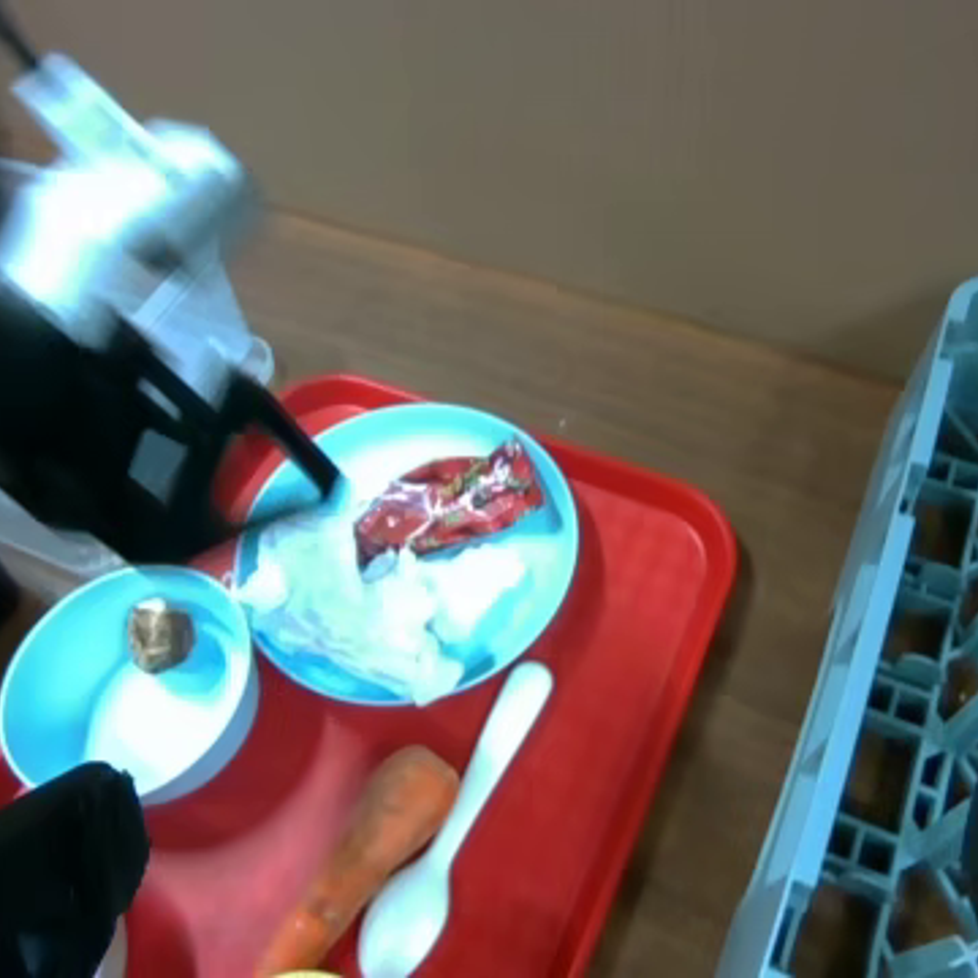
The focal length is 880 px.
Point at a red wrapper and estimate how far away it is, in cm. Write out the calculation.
Position in the image: (457, 501)
Opposite edges: (353, 528), (537, 478)
Apparent size = sqrt((537 - 353)^2 + (528 - 478)^2) = 191 px
Actual size: about 10.7 cm
Distance = focal length * actual size / apparent size = 880 * 10.7 / 191 = 49.3 cm
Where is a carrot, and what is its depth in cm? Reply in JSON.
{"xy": [397, 816], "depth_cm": 37.7}
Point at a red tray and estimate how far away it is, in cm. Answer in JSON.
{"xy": [245, 832], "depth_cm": 41.2}
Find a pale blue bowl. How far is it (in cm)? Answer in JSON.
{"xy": [389, 438], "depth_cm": 52.3}
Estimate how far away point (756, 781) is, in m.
0.414
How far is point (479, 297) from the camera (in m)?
0.607
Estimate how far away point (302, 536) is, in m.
0.492
